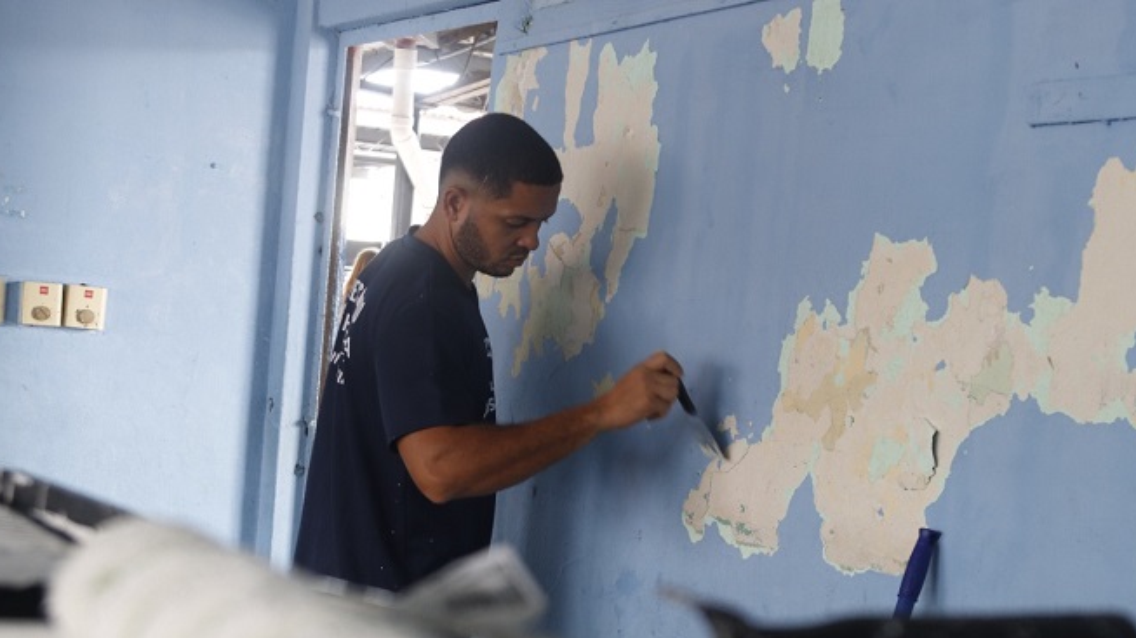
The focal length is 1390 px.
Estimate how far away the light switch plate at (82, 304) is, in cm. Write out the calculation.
Endpoints: (86, 284), (86, 330)
Actual size ≈ 11.7 cm
Apparent size = 330 - 284 = 46 px
Distance = focal length × actual size / apparent size = 1390 × 11.7 / 46 = 353.5 cm
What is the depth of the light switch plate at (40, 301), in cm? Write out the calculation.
Endpoints: (40, 281), (40, 326)
Actual size ≈ 11.4 cm
Apparent size = 326 - 281 = 45 px
Distance = focal length × actual size / apparent size = 1390 × 11.4 / 45 = 352.1 cm
